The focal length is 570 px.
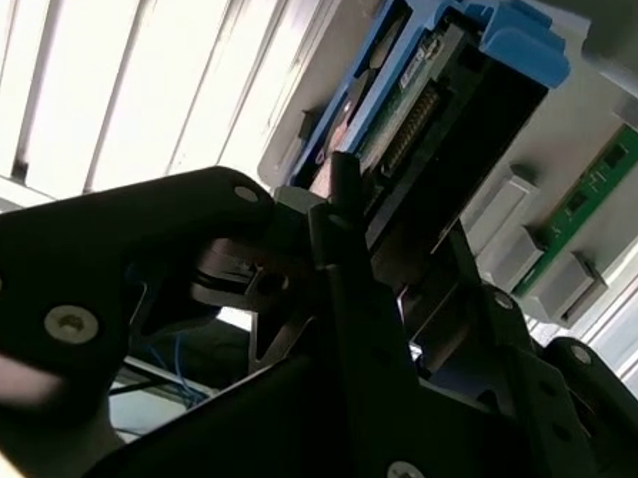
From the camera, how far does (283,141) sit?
298 millimetres

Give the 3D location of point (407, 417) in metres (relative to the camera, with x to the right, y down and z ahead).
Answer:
(0.012, 0.024, 0.074)

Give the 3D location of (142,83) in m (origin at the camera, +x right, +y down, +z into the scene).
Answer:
(-0.091, -0.081, 0.298)

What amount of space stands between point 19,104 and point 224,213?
260 millimetres

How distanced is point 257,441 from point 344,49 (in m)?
0.237

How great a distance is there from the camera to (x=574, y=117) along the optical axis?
11.11 inches

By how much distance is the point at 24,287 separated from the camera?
2.84 inches

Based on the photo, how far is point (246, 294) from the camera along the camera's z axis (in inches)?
4.40

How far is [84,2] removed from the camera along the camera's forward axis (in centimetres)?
28.1

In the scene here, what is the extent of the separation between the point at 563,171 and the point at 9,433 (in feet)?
0.950

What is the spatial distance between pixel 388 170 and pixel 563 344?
0.055 meters

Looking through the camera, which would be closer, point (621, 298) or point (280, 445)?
point (280, 445)

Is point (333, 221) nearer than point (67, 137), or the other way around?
point (333, 221)

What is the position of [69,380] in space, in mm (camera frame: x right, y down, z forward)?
(-29, 16, 65)

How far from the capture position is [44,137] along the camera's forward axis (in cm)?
31.7

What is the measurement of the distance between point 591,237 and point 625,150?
0.061m

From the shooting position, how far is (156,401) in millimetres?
1325

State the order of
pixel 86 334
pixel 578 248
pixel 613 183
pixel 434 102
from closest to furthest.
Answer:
pixel 86 334, pixel 434 102, pixel 613 183, pixel 578 248

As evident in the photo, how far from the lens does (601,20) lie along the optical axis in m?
0.147

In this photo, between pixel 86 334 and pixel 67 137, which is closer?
pixel 86 334

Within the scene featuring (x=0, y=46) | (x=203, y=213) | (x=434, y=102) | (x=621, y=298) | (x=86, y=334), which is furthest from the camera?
(x=621, y=298)

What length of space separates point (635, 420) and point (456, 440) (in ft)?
0.152

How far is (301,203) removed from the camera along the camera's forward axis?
0.419 ft
